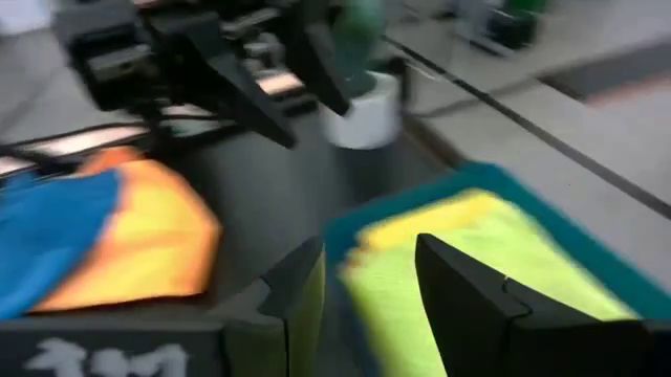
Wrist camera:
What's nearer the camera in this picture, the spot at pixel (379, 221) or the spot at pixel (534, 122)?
Checking the spot at pixel (379, 221) against the spot at pixel (534, 122), the one with less depth is the spot at pixel (379, 221).
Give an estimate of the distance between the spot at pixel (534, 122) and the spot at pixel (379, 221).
The 3D distance between the spot at pixel (534, 122) and the spot at pixel (379, 221) comes to 6.3ft.
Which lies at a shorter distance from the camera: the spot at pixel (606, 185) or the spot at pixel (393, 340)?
Comparing the spot at pixel (606, 185) and the spot at pixel (393, 340), the smaller distance from the camera belongs to the spot at pixel (393, 340).
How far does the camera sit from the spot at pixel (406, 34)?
From the viewpoint of this photo, the spot at pixel (406, 34) is 9.9ft away.
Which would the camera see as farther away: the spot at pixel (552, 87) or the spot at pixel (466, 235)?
As for the spot at pixel (552, 87) and the spot at pixel (466, 235), the farther away is the spot at pixel (552, 87).
